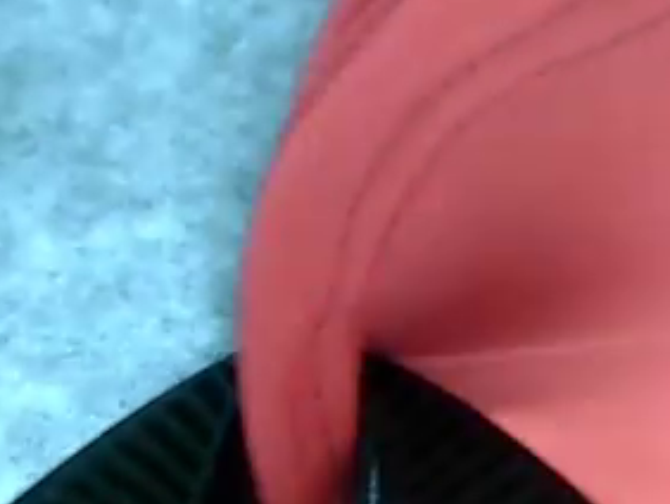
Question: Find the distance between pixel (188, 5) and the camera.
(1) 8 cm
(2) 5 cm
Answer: 1

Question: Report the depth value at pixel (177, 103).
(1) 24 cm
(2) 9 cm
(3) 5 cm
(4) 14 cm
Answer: 2

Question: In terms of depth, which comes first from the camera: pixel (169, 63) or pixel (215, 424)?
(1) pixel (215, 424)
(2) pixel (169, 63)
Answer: 2

